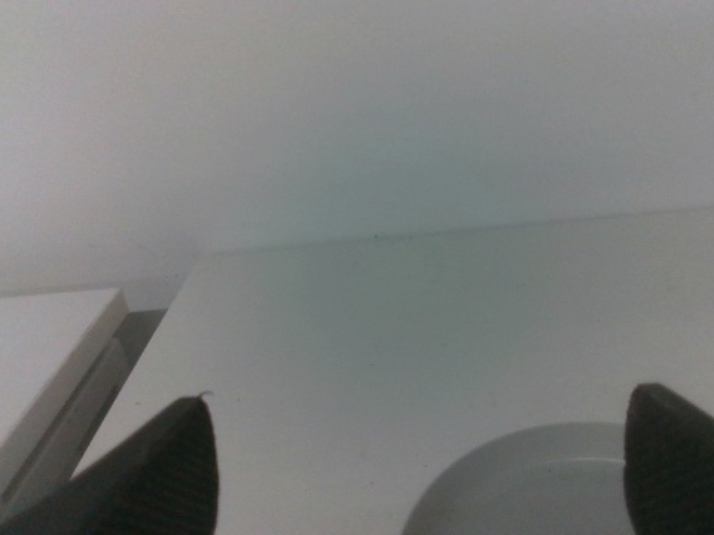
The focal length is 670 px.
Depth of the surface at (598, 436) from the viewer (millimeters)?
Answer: The camera is 363 millimeters from the surface at (598, 436).
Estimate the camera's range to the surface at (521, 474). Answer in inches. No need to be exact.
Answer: 14 inches from the camera.
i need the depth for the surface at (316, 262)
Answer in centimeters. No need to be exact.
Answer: Roughly 63 centimeters.
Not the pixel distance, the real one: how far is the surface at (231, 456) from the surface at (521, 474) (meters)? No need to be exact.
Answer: Roughly 0.17 meters in a straight line.
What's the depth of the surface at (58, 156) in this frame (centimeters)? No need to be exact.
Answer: Roughly 63 centimeters.
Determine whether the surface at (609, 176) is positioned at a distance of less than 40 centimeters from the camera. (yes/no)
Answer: No
